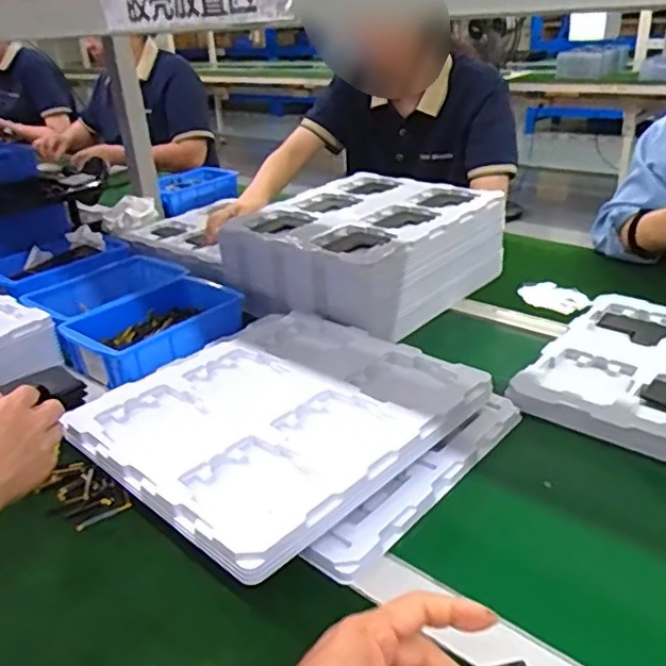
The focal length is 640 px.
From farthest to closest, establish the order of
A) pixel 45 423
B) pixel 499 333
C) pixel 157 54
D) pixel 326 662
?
pixel 157 54, pixel 499 333, pixel 45 423, pixel 326 662

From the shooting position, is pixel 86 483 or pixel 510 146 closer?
pixel 86 483

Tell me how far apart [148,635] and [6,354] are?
0.395 metres

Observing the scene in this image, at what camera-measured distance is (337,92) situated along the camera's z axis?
123.3 cm

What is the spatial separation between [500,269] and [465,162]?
33.1 centimetres

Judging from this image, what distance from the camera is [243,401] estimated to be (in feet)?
2.044

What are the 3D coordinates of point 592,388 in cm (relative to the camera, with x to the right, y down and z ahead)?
(27.3, 5.9, 68.0)

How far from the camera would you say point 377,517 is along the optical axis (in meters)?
0.521

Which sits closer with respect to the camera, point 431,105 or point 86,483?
point 86,483

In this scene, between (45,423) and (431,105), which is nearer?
(45,423)

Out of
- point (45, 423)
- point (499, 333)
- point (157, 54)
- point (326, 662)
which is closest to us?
point (326, 662)

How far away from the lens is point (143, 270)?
0.936m

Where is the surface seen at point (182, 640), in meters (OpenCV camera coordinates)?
(-0.103, 0.211, 0.444)

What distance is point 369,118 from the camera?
1.247m

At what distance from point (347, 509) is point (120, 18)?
0.401 m

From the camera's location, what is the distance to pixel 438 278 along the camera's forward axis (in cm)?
84.4

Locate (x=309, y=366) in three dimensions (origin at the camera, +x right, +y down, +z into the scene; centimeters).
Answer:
(-2.5, 3.5, 68.2)

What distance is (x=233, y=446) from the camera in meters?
0.558

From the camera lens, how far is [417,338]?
2.784ft

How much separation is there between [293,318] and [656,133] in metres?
0.665

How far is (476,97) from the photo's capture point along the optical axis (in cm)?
116.4

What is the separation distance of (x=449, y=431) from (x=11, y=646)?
379 mm

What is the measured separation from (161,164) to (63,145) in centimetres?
24.8
